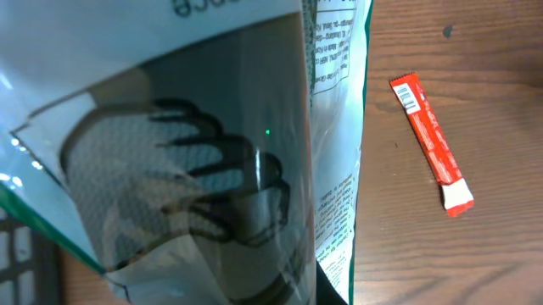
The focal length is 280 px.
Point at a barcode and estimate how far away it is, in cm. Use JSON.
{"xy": [405, 97], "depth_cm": 29.5}
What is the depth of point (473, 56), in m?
0.31
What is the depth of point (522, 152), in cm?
30.0
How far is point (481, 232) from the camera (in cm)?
29.1
